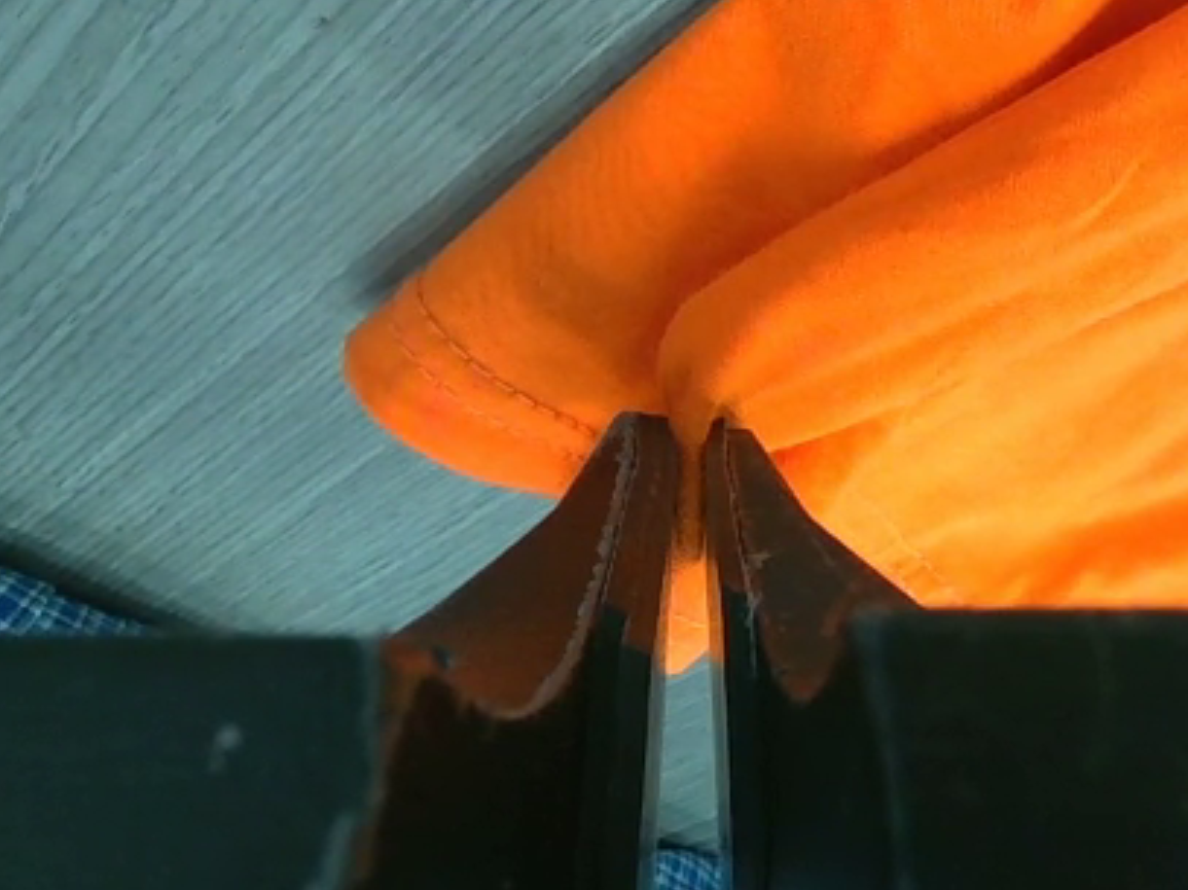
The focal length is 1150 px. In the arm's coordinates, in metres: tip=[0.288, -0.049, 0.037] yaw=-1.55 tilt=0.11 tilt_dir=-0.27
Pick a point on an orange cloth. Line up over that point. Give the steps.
Orange cloth: at (1145, 214)
Where the gripper would land: (680, 362)
Offset right in the image: about 0.055 m
Offset up in the image: about 0.031 m
Image right, in the arm's axes = (cos(yaw), sin(yaw)) = (cos(-1.55), sin(-1.55)) = (0.021, -1.000)
Image up, in the arm's axes = (-sin(yaw), cos(yaw)) = (1.000, 0.021)
Move = offset right * image right + offset up * image up = 0.055 * (0.021, -1.000) + 0.031 * (1.000, 0.021) = (0.032, -0.054) m
Target = tip + move = (0.288, -0.049) + (0.032, -0.054) = (0.320, -0.103) m
Length of the move = sqrt(0.032^2 + (-0.054)^2) = 0.063 m
Lined up to begin with (within 0.02 m)? 0.063 >= 0.02, so no
